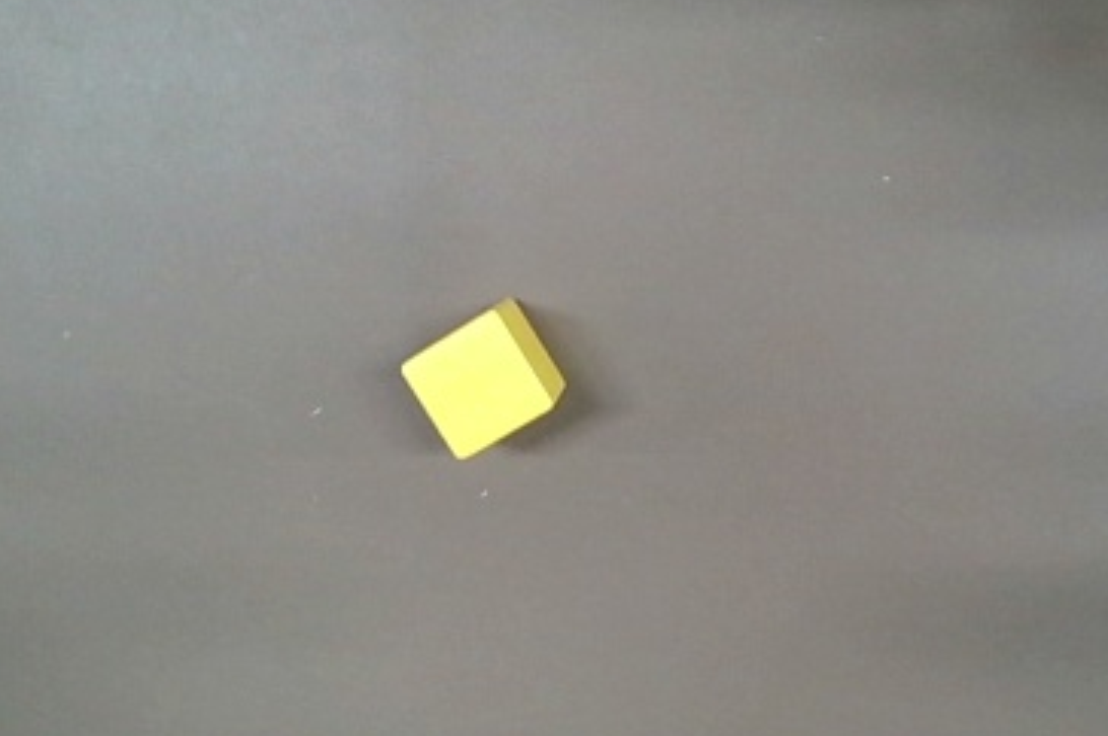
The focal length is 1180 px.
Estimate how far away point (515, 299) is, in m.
0.538
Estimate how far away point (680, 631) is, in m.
0.558
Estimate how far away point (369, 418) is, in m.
0.559
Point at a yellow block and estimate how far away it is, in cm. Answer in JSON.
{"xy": [488, 375], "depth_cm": 49.7}
